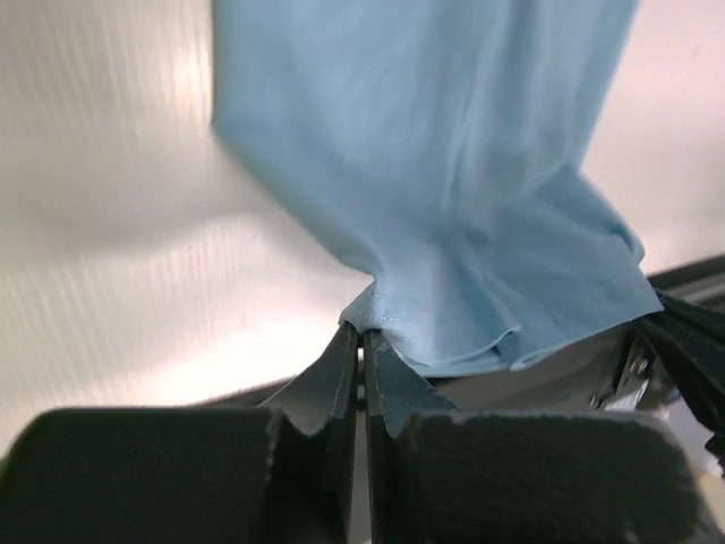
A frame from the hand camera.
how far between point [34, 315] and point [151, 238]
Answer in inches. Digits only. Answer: 2.1
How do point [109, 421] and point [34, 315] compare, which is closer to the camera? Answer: point [109, 421]
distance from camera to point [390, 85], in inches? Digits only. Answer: 7.6
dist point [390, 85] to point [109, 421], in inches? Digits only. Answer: 7.5
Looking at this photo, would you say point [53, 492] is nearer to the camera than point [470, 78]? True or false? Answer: True.
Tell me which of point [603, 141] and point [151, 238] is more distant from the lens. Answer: point [603, 141]
